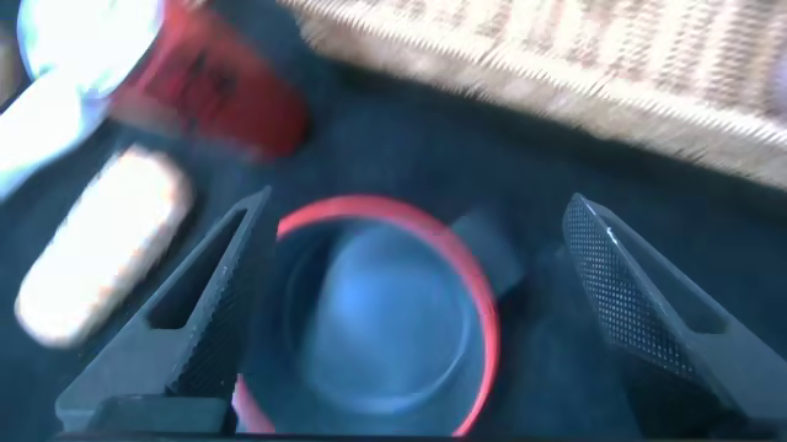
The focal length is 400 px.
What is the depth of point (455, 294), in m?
0.26
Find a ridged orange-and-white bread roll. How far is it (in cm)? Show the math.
Position in the image: (107, 246)
Edges: (65, 219), (140, 279)
Span in the image = sqrt((140 - 65)^2 + (279 - 219)^2) = 96 px
Physical span: about 6.4 cm
Distance = focal length * physical span / span in the image = 400 * 6.4 / 96 = 26.7 cm
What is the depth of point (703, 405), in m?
0.07
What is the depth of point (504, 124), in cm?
26.1
